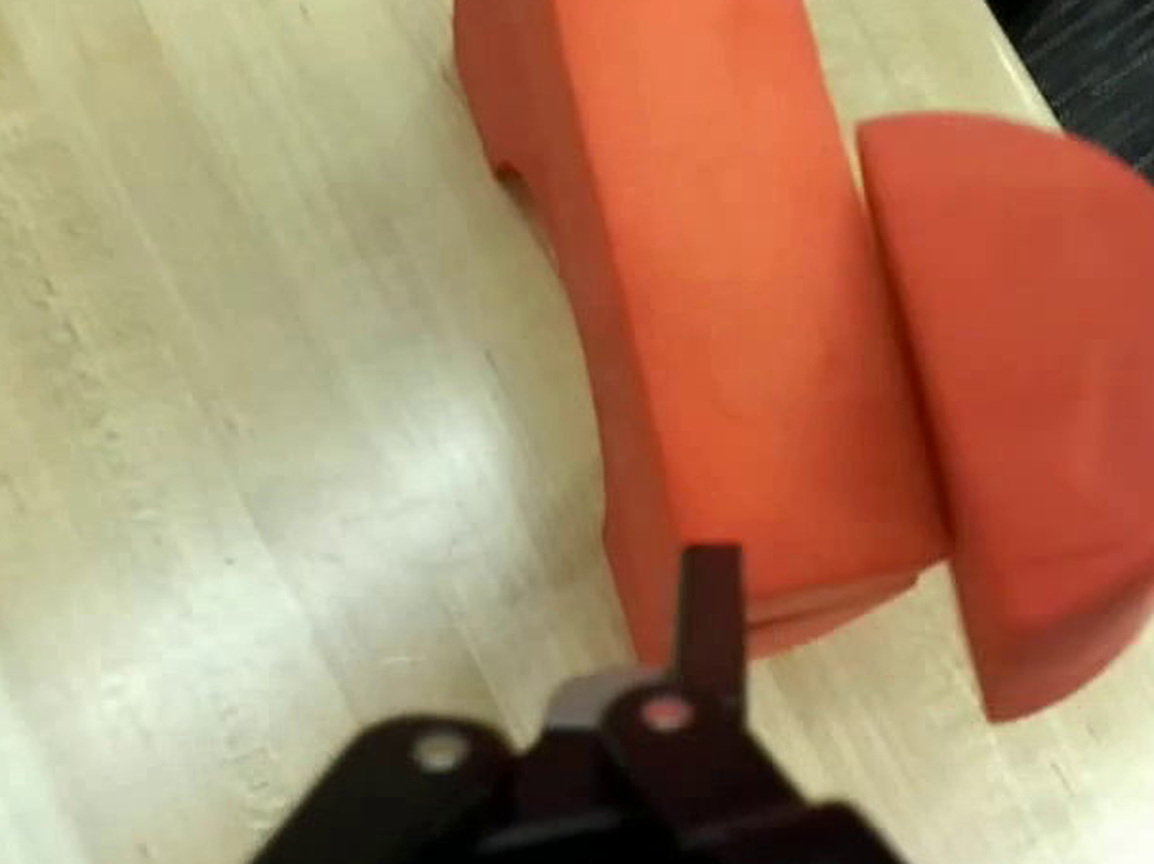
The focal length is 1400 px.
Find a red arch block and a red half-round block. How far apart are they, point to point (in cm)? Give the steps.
Red arch block: pixel (702, 172), depth ≈ 19.7 cm
Red half-round block: pixel (1078, 361), depth ≈ 18.4 cm
Offset in the image plane ≈ 5.7 cm
Depth offset = 19.7 - 18.4 = 1.3 cm
Straight-line distance = √(offset in the image plane² + depth offset²) = √(5.7² + 1.3²) = 5.8 cm
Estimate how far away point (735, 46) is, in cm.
20.2
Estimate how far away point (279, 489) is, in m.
0.291
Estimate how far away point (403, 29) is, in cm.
32.0
